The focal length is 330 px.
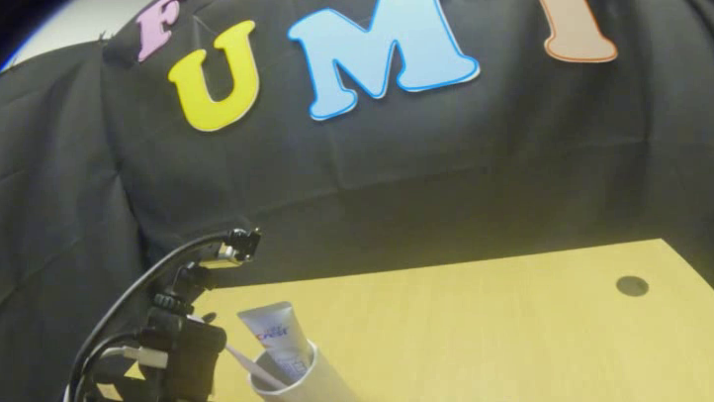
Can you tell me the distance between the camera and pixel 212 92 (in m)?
0.753

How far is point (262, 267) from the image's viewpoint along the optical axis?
83.0 cm

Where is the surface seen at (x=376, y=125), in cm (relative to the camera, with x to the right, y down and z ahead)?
(3.3, -16.9, 60.7)

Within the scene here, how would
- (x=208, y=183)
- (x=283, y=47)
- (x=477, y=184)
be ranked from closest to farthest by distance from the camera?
(x=477, y=184) → (x=283, y=47) → (x=208, y=183)

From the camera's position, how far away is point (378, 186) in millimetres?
638

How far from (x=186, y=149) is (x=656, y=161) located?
111.1cm

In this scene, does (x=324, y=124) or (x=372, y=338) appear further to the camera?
(x=324, y=124)

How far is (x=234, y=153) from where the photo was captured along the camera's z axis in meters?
0.772

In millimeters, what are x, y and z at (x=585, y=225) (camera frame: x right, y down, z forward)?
(425, 29, 484)

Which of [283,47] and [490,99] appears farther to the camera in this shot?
[283,47]

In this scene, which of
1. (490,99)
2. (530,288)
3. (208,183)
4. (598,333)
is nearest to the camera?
(598,333)

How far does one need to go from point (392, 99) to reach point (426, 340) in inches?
18.71

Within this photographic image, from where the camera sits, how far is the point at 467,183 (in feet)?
1.829

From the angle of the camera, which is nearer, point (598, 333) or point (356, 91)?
point (598, 333)

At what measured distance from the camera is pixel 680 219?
0.369m

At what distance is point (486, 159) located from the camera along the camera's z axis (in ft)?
1.737

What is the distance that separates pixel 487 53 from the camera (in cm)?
46.3

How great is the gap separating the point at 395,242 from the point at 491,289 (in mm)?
254

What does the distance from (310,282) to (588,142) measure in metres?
0.641

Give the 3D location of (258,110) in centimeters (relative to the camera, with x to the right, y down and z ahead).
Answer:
(-24.0, -25.6, 71.7)

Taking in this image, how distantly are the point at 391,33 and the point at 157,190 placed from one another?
0.850m

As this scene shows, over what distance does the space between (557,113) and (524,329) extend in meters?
0.405

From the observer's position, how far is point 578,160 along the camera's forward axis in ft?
1.509
